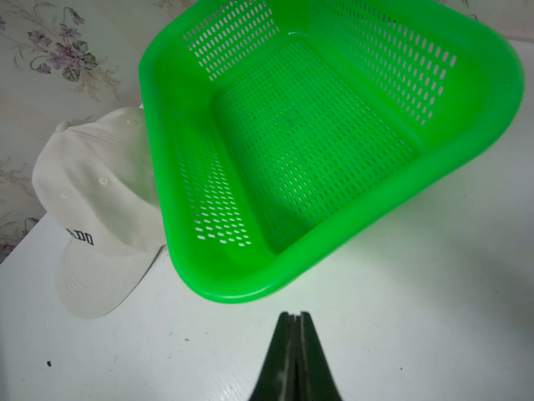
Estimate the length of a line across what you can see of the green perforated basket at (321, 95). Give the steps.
Real span ≈ 26.5 cm
Edge pixels: (160, 197), (443, 6)
Span in the image = √((443 - 160)² + (197 - 6)²) = 341 px
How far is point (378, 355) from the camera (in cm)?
18.7
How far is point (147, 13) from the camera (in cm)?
46.0
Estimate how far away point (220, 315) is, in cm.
24.3
